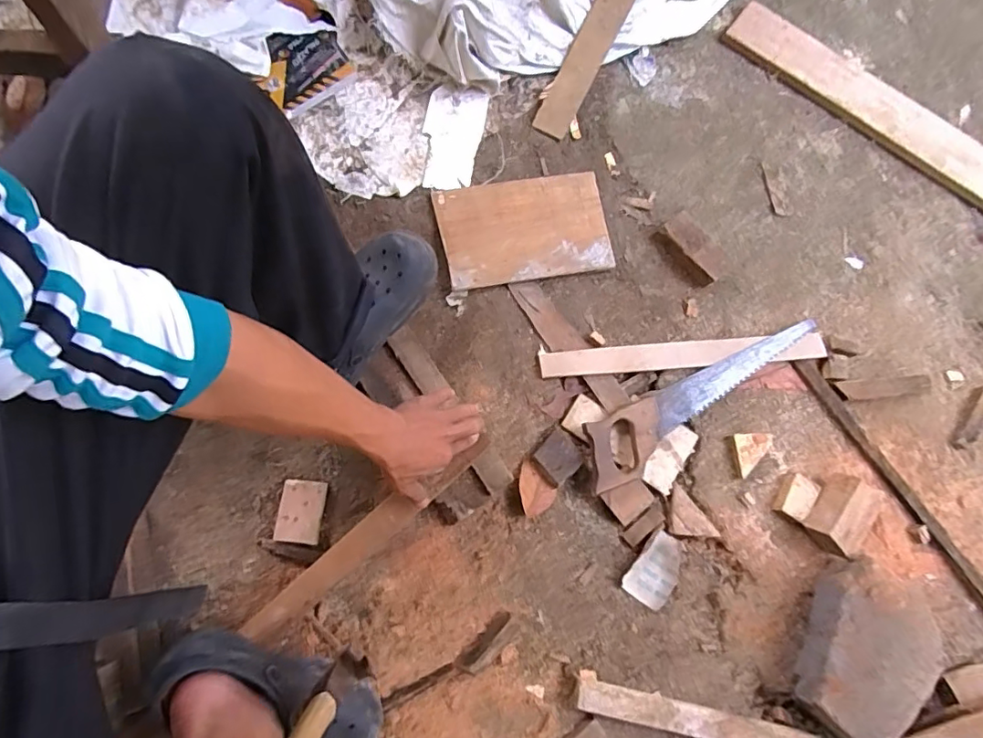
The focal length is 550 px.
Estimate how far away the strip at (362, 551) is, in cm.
66.3
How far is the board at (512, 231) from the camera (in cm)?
87.8
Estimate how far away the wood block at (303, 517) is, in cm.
74.1
